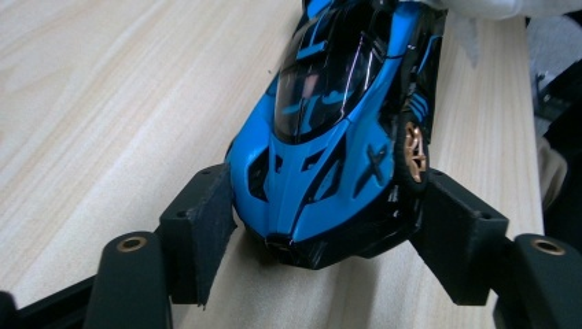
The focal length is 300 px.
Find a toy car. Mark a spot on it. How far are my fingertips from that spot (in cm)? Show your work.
Where the fingertips would meet: pixel (316, 184), depth ≈ 11.4 cm
Toy car: pixel (328, 152), depth ≈ 7.9 cm
Ahead = object depth - fingertip depth = 7.9 - 11.4 = -3.5 cm
Right of the fingertips ≈ 0.0 cm
Down from the fingertips ≈ -1.1 cm
Straight-line distance = √(ahead² + right² + down²) = √((-3.5)² + 0.0² + (-1.1)²) = 3.7 cm
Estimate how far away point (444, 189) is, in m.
0.075
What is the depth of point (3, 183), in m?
0.115
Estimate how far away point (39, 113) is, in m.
0.131
